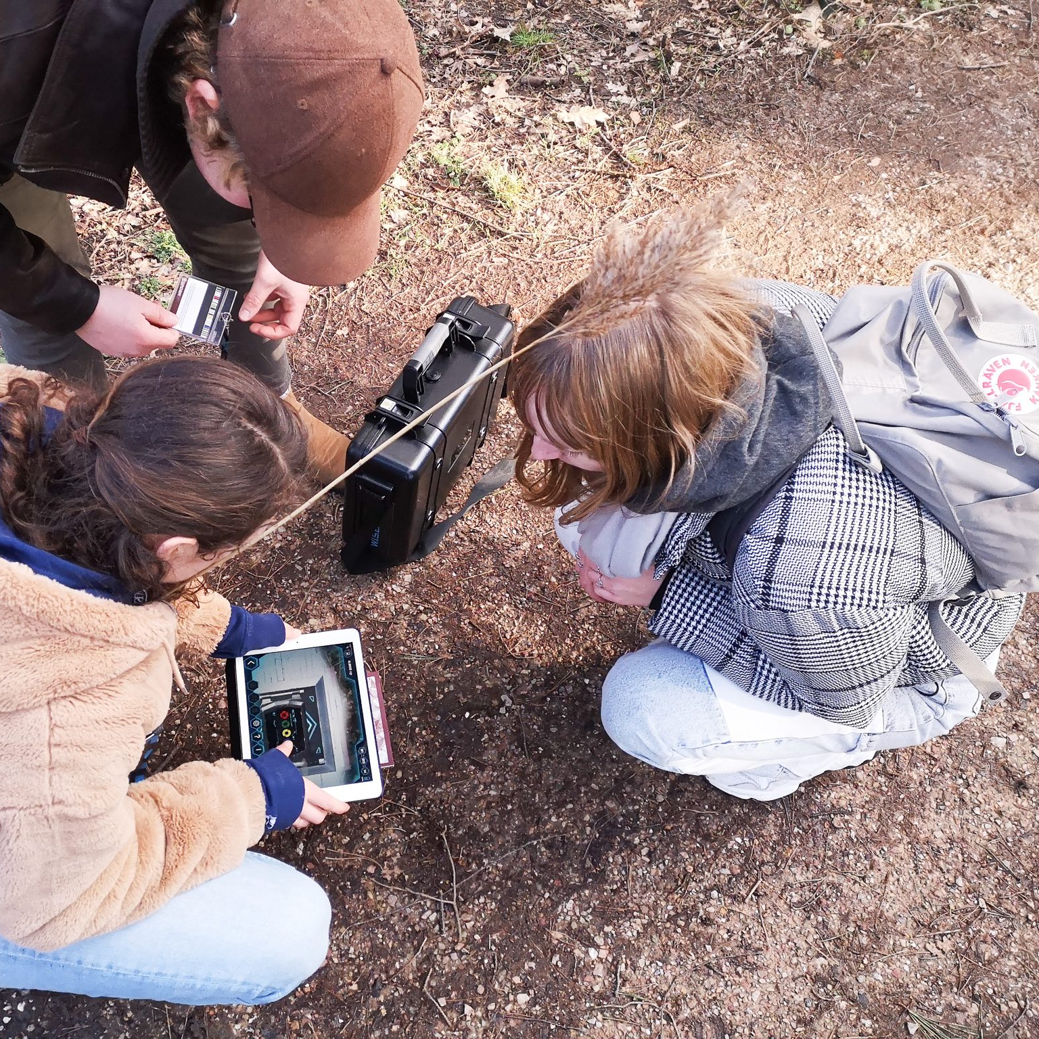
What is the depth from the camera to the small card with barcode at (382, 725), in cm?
218.4
